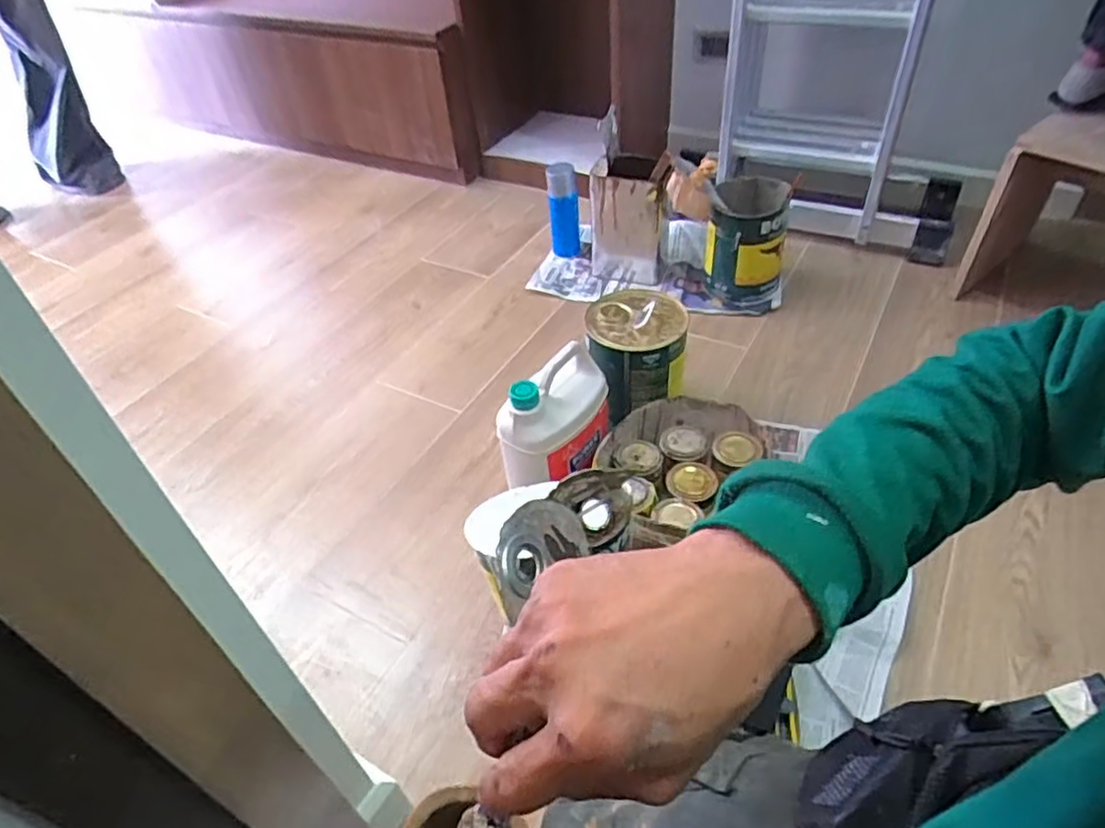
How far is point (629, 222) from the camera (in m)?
1.418
